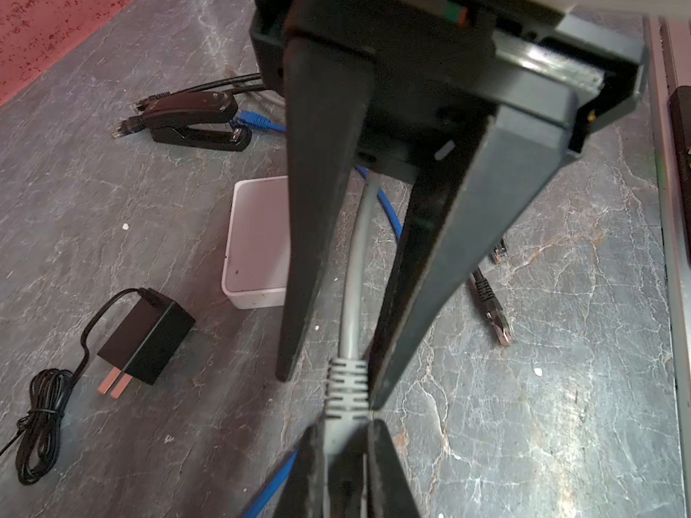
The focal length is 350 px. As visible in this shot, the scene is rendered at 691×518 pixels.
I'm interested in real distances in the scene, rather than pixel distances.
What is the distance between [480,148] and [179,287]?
26.3 cm

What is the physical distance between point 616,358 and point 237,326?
257 mm

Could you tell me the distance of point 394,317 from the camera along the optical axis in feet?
0.332

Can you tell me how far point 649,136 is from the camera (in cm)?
32.0

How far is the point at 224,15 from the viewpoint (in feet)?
1.616

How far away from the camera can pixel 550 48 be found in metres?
0.085

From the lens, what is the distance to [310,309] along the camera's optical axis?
9.4 centimetres

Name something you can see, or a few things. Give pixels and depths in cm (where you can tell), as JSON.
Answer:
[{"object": "white switch", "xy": [255, 240], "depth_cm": 27.0}, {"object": "grey plug", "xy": [346, 389], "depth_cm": 9.8}, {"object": "grey cable", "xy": [359, 256]}, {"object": "table", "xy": [524, 419], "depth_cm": 21.8}, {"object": "black power adapter", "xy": [144, 340], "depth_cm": 22.6}]

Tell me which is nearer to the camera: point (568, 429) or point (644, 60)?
point (644, 60)

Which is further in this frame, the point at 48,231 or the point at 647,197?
the point at 48,231

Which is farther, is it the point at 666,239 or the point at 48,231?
the point at 48,231

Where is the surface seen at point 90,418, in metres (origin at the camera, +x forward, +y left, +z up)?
(0.239, 0.170, -0.099)

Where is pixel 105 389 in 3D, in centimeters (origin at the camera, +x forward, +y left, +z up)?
(22.2, 14.9, -7.5)

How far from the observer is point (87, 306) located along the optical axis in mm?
280

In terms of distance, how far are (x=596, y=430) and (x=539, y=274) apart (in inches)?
3.85

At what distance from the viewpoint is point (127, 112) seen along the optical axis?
40.0cm

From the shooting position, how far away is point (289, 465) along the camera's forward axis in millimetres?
211

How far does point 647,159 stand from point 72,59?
67.8 cm
